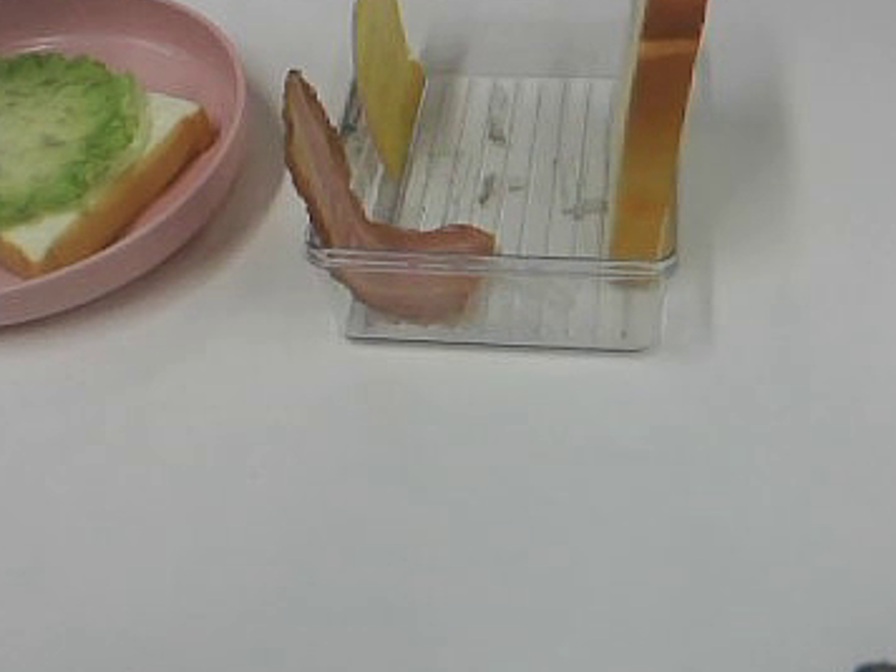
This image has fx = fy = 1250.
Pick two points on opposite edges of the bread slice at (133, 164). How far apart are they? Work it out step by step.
Real span ≈ 10.8 cm
Endpoints: (4, 263), (204, 110)
Span in the image = sqrt((204 - 4)^2 + (263 - 110)^2) = 252 px
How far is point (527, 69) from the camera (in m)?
0.583
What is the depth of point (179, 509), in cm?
43.4
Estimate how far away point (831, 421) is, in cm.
44.6
